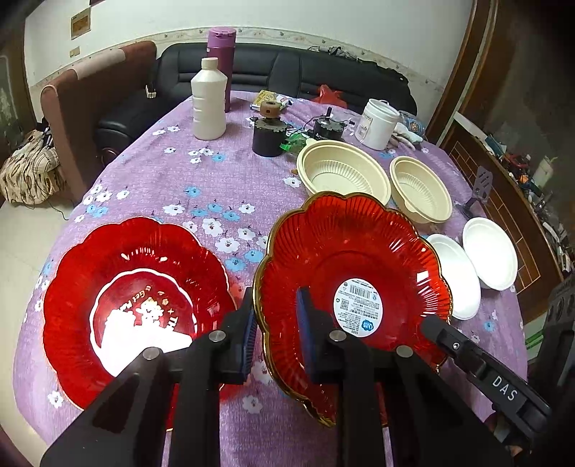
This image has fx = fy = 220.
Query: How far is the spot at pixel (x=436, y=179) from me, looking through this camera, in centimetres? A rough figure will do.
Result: about 35 cm
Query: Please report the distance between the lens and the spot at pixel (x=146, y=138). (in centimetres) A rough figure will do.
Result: about 35 cm
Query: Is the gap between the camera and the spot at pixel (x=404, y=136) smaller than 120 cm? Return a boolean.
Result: true
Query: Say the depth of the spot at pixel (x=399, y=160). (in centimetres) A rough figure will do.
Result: about 35 cm
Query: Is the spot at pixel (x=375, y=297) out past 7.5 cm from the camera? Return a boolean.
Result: true
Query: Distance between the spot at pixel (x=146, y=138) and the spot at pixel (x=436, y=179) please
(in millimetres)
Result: about 583 mm
